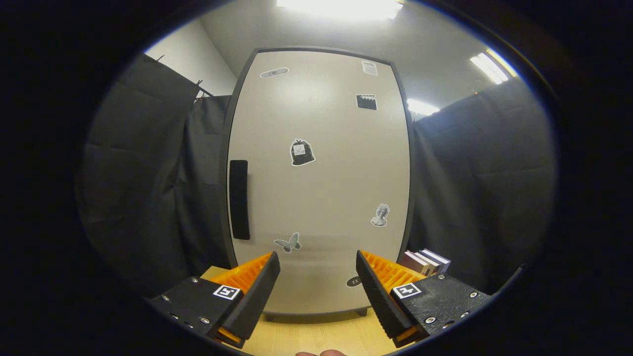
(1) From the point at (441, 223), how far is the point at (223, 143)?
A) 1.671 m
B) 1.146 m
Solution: B) 1.146 m
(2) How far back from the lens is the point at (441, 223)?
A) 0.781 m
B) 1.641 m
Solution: A) 0.781 m
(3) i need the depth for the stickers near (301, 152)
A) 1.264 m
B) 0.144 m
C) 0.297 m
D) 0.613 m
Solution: C) 0.297 m
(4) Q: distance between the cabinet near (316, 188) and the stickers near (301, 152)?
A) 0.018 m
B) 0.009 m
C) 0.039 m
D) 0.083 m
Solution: D) 0.083 m
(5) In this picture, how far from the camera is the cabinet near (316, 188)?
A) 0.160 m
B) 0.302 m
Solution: B) 0.302 m
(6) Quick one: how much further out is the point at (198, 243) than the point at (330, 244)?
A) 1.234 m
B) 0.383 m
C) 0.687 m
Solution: B) 0.383 m
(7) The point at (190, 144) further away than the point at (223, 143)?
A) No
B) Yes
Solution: B) Yes
